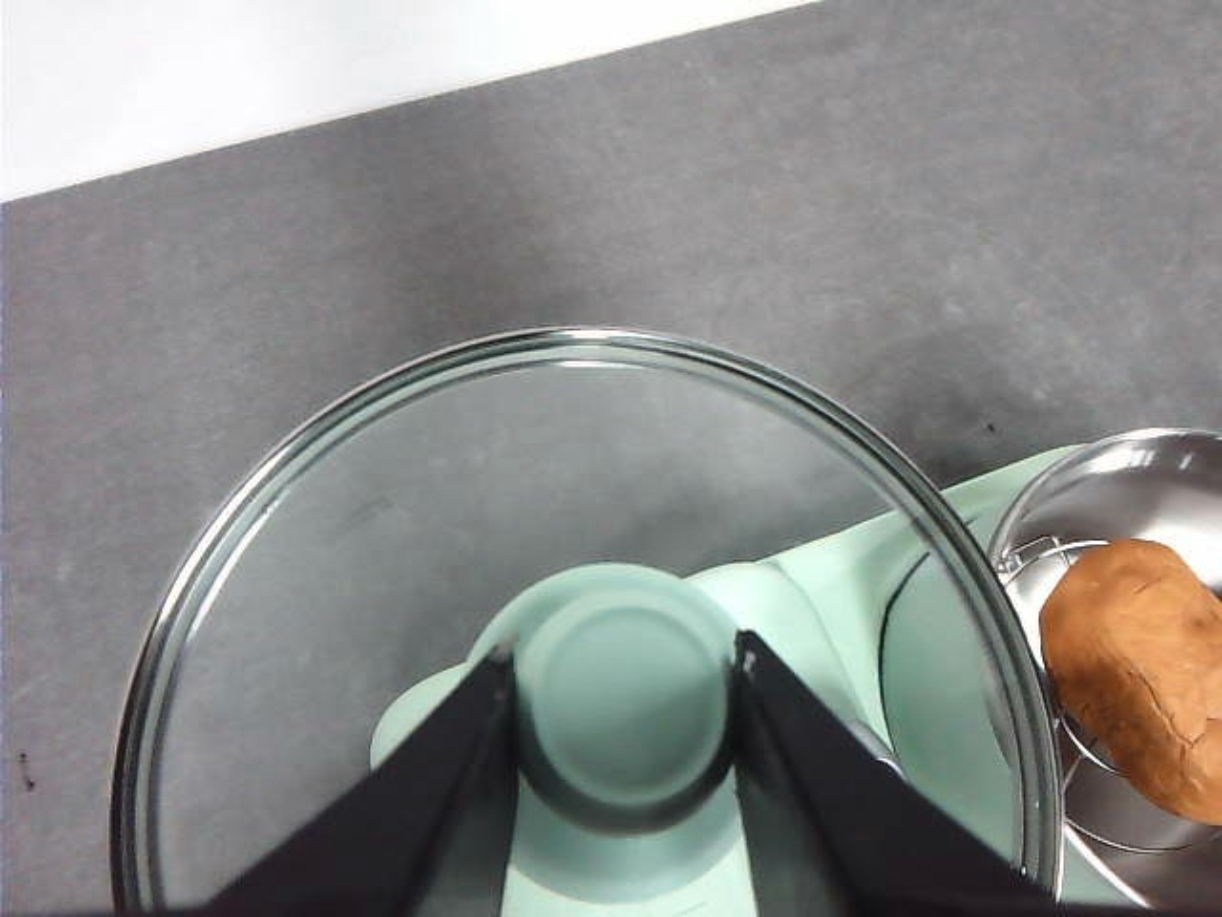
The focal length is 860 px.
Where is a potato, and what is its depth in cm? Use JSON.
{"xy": [1131, 621], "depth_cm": 27.1}
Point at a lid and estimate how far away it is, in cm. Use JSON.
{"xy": [506, 463], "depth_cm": 38.6}
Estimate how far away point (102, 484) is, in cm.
39.7
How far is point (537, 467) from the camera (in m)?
0.390
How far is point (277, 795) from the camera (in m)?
0.358
